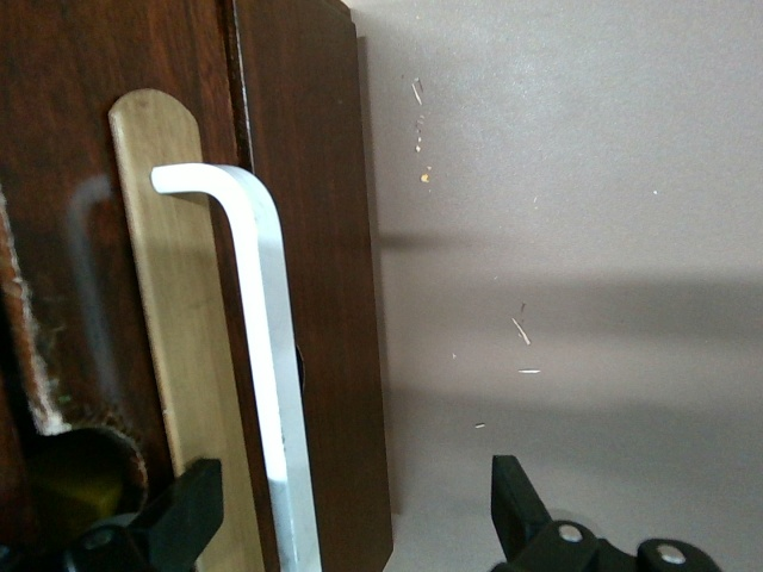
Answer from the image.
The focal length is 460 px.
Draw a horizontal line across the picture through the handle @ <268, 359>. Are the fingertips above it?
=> No.
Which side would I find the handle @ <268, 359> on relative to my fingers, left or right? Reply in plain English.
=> To grasp the handle @ <268, 359>, the jaws have to slide left.
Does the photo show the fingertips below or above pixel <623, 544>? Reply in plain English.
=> In the photo, the fingertips are above pixel <623, 544>.
